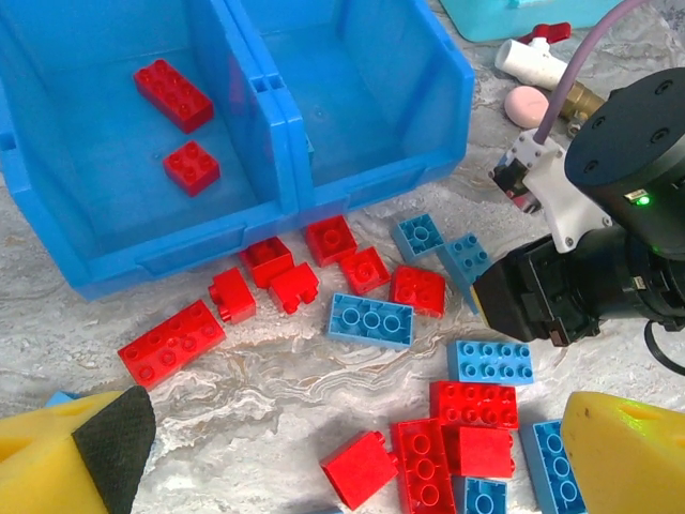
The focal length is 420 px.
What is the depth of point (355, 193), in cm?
32.4
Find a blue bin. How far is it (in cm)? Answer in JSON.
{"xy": [365, 79], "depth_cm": 42.9}
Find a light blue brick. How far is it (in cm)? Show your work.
Pixel: (360, 320)
Opposite edges: (331, 315), (412, 329)
Size in the image = √((412 − 331)² + (329 − 315)²) = 82 px
Physical size ≈ 6.3 cm
Distance = focal length × physical size / size in the image = 420 × 6.3 / 82 = 32.3 cm
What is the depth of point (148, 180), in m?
0.343
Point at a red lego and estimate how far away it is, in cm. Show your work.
Pixel: (161, 352)
Opposite edges: (159, 326), (185, 364)
Size in the image = √((185 − 159)² + (364 − 326)²) = 46 px
Physical size ≈ 3.2 cm
Distance = focal length × physical size / size in the image = 420 × 3.2 / 46 = 29.2 cm
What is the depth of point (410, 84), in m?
0.368
